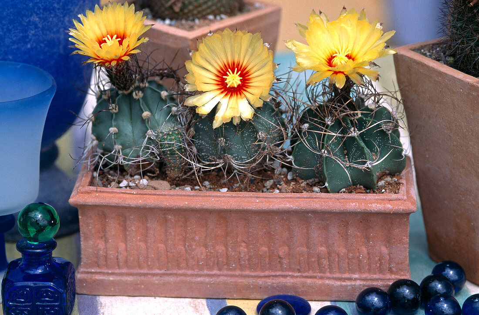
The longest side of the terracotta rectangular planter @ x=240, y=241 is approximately 239 mm.
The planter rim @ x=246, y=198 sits 561 mm from the camera.
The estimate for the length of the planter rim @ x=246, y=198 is 245 mm.
